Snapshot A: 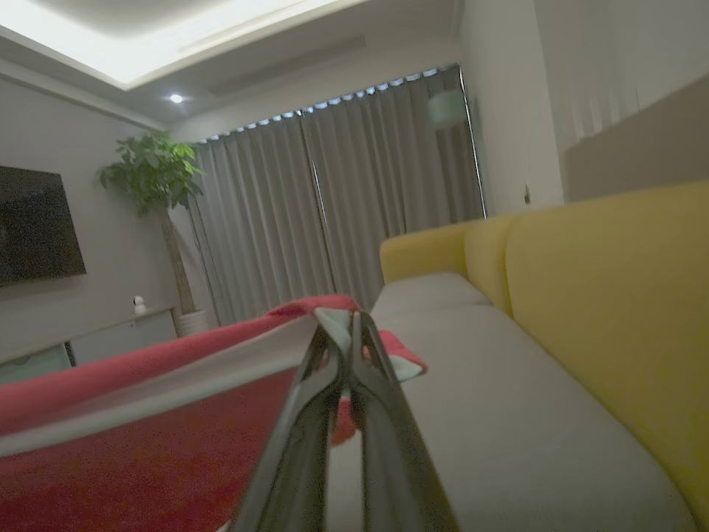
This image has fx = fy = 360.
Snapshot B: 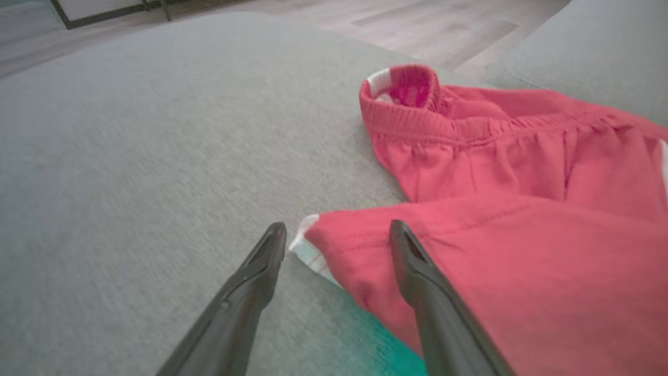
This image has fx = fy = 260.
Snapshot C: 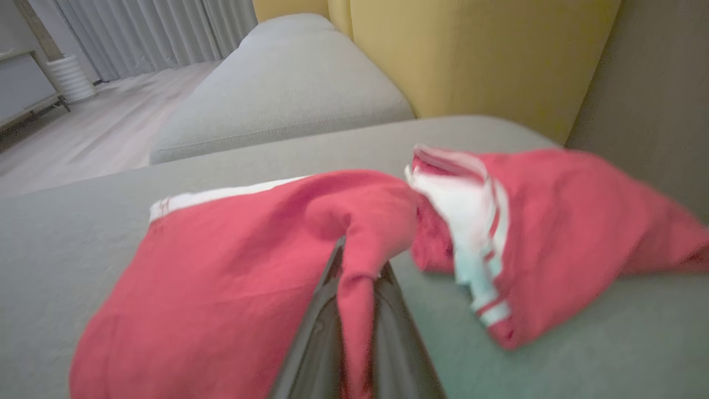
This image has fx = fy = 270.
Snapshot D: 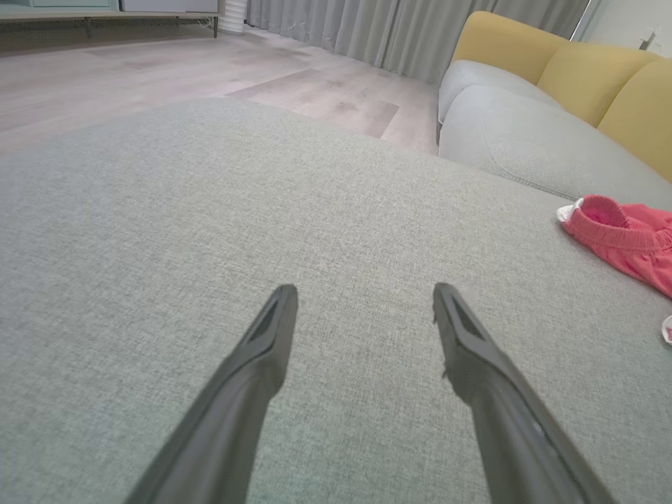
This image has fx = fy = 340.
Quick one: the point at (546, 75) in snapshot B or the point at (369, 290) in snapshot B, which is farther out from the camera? The more distant is the point at (546, 75) in snapshot B.
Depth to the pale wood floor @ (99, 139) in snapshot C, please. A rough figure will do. I'd estimate 1.6 m.
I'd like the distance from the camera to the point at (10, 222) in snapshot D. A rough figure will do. Depth: 0.2 m.
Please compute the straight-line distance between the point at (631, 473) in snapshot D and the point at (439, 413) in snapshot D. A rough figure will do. Looks like 0.1 m.
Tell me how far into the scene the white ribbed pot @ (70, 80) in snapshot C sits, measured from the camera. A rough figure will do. 2.3 m or so.
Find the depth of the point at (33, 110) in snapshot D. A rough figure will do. I'd say 1.1 m.
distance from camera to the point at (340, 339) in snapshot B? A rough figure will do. The point at (340, 339) in snapshot B sits about 0.1 m away.
